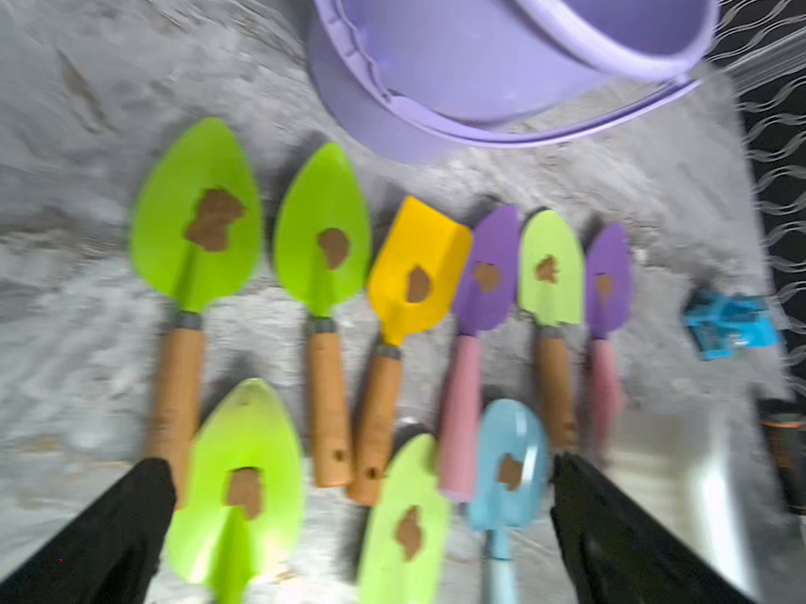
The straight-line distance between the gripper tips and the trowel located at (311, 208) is 0.20 metres.
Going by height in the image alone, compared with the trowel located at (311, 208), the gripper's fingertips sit lower.
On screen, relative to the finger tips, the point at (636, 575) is lower.
